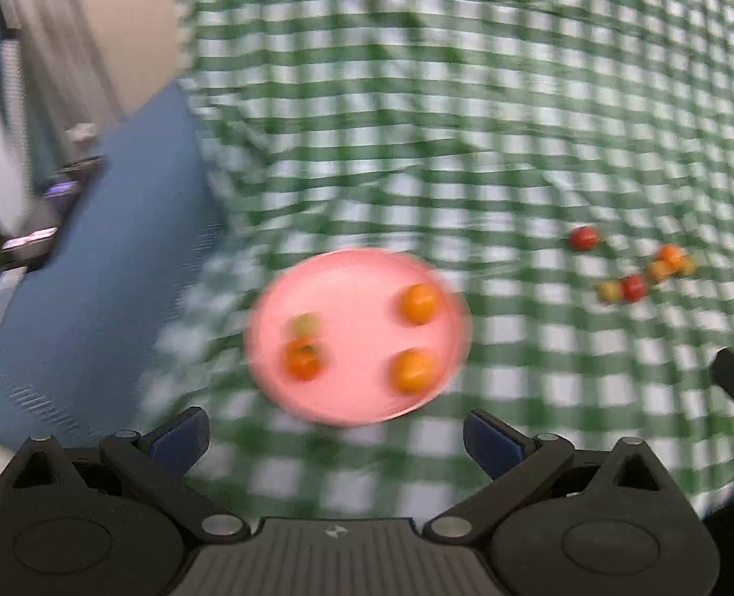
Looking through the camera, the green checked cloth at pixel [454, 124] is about 54.6 centimetres away.
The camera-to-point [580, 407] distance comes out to 31.0 centimetres.
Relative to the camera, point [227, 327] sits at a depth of 36.5 centimetres.
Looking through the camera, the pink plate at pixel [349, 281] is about 41.1 centimetres away.
